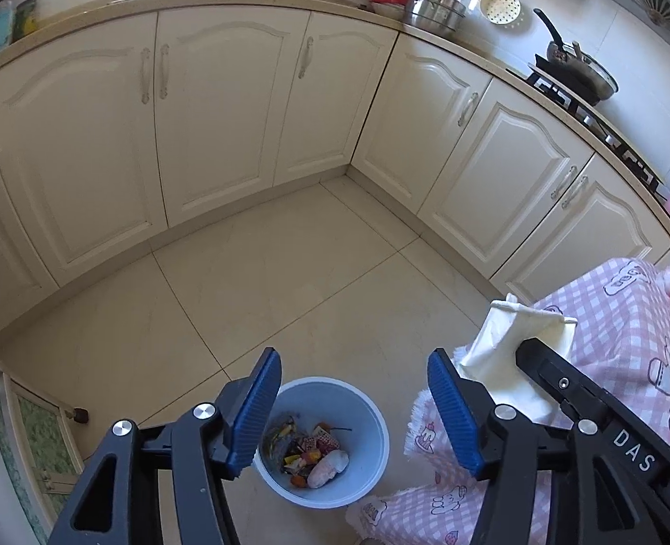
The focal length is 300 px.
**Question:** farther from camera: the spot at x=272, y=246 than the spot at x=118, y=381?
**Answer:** Yes.

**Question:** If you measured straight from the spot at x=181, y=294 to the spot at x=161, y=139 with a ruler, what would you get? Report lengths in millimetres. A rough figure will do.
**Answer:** About 456mm.

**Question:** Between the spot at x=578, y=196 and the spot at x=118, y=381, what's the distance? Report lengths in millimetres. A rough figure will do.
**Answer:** It's about 1468mm.

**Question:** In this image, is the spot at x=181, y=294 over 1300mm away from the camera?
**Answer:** No.

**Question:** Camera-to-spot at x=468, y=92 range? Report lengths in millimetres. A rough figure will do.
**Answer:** It's about 815mm away.

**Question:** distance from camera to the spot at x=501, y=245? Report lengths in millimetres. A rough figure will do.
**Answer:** The depth is 994mm.

